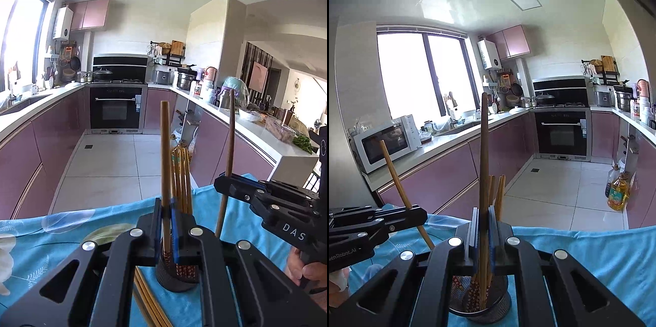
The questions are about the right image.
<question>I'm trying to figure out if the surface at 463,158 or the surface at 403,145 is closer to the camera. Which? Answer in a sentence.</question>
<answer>Between the surface at 403,145 and the surface at 463,158, the nearer to the camera turns out to be the surface at 403,145.</answer>
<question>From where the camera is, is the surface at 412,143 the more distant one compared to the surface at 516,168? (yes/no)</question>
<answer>no</answer>
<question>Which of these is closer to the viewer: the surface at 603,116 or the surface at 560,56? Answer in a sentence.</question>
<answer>Of the surface at 603,116 and the surface at 560,56, the one in front from the camera's view is the surface at 603,116.</answer>
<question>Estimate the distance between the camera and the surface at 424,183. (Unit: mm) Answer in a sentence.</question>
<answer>In camera coordinates, the surface at 424,183 has a depth of 835 mm.</answer>
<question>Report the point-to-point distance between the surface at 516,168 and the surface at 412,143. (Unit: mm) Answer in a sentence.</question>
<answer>The straight-line distance between the surface at 516,168 and the surface at 412,143 is 1324 mm.</answer>
